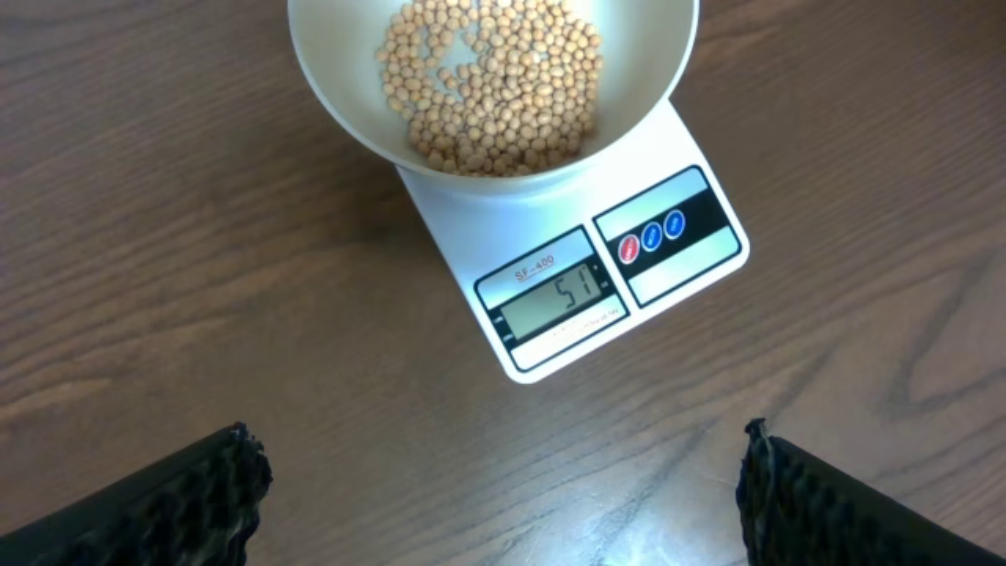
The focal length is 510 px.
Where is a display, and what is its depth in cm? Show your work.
Position in the image: (571, 291)
Edge pixels: (508, 323), (595, 278)
Size in the image = √((595 − 508)² + (323 − 278)²) = 98 px
Physical size ≈ 5.2 cm
Depth = focal length × physical size / size in the image = 510 × 5.2 / 98 = 27.1 cm
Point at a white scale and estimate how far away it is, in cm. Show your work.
Position in the image: (577, 258)
Edge pixels: (458, 280), (700, 151)
Size in the image = √((700 − 458)² + (280 − 151)²) = 274 px
Physical size ≈ 15.1 cm
Depth = focal length × physical size / size in the image = 510 × 15.1 / 274 = 28.1 cm
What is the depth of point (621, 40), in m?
0.261
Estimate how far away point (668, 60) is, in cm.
22.4
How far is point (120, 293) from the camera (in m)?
0.290
